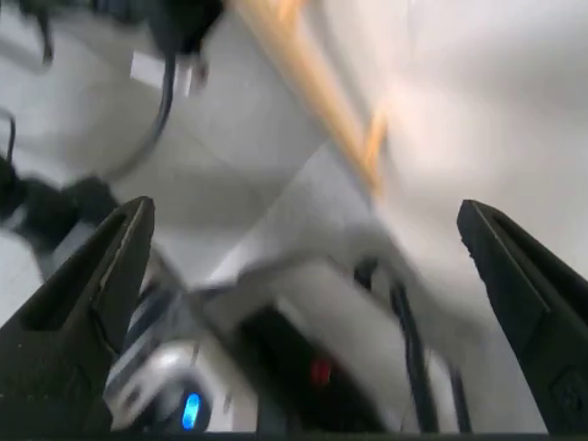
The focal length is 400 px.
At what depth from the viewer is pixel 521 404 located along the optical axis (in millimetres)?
622

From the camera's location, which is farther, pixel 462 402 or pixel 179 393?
pixel 462 402

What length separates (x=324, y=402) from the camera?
0.598 meters

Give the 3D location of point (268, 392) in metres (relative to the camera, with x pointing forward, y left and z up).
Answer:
(0.440, 0.028, -0.189)

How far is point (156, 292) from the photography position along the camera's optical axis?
1.546 ft

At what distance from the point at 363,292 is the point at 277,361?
0.177m

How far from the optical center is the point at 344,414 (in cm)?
58.9

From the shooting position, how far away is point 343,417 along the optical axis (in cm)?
58.8

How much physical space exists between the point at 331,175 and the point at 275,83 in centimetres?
27.0

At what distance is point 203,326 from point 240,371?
2.65 inches

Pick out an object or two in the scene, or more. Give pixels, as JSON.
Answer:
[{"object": "handle", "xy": [317, 91]}]

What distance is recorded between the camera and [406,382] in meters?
0.602

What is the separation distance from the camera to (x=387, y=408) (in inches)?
23.31

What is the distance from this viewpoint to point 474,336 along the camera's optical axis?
696 millimetres

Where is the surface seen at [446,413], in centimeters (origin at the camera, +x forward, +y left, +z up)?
(60.1, -22.6, -28.7)

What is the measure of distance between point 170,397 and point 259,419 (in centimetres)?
10.7
